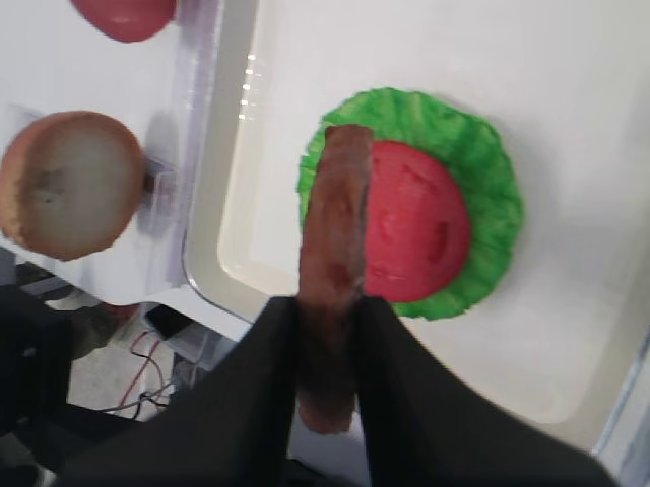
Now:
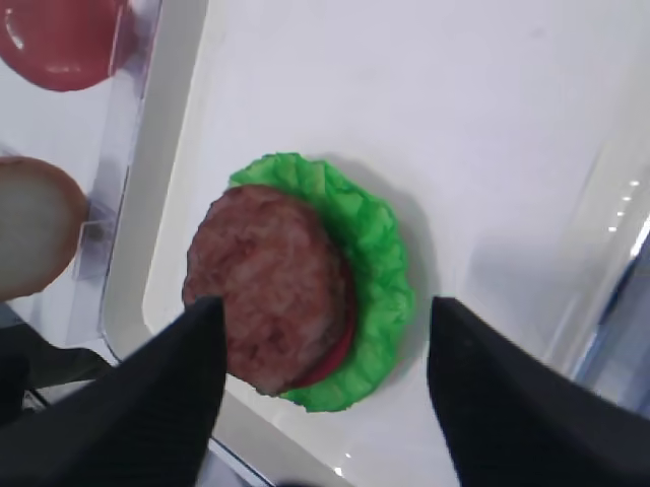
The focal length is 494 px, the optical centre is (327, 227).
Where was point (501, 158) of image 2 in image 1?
[592, 72]
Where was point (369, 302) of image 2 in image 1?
[477, 214]
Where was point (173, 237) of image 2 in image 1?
[243, 182]
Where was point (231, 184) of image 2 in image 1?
[324, 124]
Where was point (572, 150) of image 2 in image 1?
out of view
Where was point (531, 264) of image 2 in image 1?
[622, 164]
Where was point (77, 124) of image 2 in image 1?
[120, 78]
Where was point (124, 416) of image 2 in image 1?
on the gripper
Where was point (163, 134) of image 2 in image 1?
[232, 79]
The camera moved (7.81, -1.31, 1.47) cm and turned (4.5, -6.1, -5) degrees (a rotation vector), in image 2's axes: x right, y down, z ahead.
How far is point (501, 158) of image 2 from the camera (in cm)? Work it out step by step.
Same point in image 1: (592, 72)
Lens distortion: small
Without the rotation = (592, 72) rotated by (-4.5, 6.1, 5) degrees = (669, 132)
Parallax in x = 669 - 501 = 168 px
Pixels from centre = 669 - 327 = 342 px
Depth = (focal length * move right - pixels from centre * move ahead) / parallax = (494 * 7.81 - 342 * 1.47) / 168 = (3858.14 - 502.74) / 168 = 3355.4 / 168 = 20.0 cm
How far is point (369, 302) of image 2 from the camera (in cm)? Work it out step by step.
Same point in image 1: (477, 214)
Lens distortion: small
Without the rotation = (477, 214) rotated by (-4.5, 6.1, 5) degrees = (536, 269)
Parallax in x = 536 - 369 = 167 px
Pixels from centre = 536 - 327 = 209 px
Depth = (focal length * move right - pixels from centre * move ahead) / parallax = (494 * 7.81 - 209 * 1.47) / 167 = (3858.14 - 307.23) / 167 = 3550.91 / 167 = 21.3 cm
